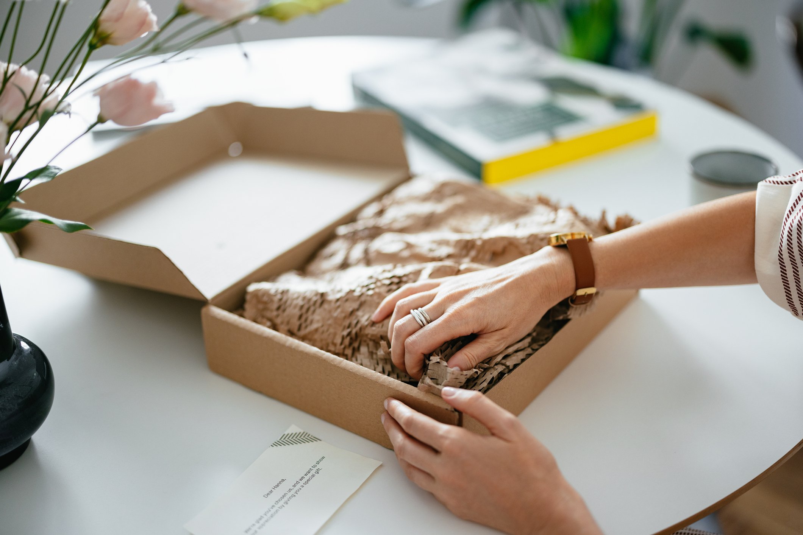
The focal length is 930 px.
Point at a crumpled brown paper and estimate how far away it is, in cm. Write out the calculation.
Position in the image: (417, 254)
Edges: (250, 318), (629, 219)
Size in the image = √((629 - 250)² + (318 - 219)²) = 392 px
Physical size ≈ 33.6 cm
Depth = focal length × physical size / size in the image = 930 × 33.6 / 392 = 79.7 cm
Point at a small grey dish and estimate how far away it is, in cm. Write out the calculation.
Position in the image: (732, 168)
Edges: (691, 166), (777, 170)
Size in the image = √((777 - 691)² + (170 - 166)²) = 86 px
Physical size ≈ 8.2 cm
Depth = focal length × physical size / size in the image = 930 × 8.2 / 86 = 88.7 cm
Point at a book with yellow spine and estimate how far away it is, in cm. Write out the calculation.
Position in the image: (505, 104)
Edges: (353, 83), (657, 126)
Size in the image = √((657 - 353)² + (126 - 83)²) = 307 px
Physical size ≈ 36.8 cm
Depth = focal length × physical size / size in the image = 930 × 36.8 / 307 = 111.5 cm
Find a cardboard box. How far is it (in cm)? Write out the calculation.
Position in the image: (258, 232)
Edges: (71, 170), (557, 372)
Size in the image = √((557 - 71)² + (372 - 170)²) = 526 px
Physical size ≈ 48.9 cm
Depth = focal length × physical size / size in the image = 930 × 48.9 / 526 = 86.5 cm
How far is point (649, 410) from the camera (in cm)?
72.9
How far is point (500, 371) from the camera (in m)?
0.705
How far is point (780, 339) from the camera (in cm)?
79.1
